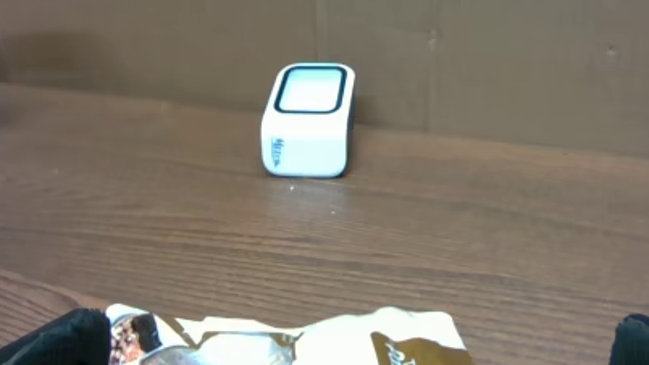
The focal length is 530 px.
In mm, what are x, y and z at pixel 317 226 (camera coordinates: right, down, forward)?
(-5, 39, 472)

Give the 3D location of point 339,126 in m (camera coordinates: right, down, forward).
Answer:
(0.016, -0.056, 0.525)

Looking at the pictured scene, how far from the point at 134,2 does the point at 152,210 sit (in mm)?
396

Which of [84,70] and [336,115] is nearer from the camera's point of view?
[336,115]

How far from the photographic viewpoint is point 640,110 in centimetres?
52.4

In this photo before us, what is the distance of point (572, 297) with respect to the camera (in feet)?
1.202

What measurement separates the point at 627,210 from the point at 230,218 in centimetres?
36.2

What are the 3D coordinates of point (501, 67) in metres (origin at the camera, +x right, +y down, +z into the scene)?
(0.199, -0.129, 0.567)

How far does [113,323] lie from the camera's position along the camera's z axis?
33.4cm

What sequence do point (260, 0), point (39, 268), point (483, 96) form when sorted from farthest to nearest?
point (260, 0)
point (483, 96)
point (39, 268)

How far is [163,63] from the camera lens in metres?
0.791

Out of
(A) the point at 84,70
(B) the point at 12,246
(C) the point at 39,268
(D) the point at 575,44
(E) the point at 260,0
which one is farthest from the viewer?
(A) the point at 84,70

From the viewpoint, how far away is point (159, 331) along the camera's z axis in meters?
0.341

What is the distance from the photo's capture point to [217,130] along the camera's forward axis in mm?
684

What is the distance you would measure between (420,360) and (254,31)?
514mm

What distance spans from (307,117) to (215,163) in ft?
0.421

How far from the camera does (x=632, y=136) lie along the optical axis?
540 mm

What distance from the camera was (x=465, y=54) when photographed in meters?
0.578

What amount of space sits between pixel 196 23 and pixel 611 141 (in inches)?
21.77

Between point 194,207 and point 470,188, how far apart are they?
0.269 meters

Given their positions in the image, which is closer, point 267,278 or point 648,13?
point 267,278

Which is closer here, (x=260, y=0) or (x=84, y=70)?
(x=260, y=0)

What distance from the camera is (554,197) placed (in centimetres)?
48.6
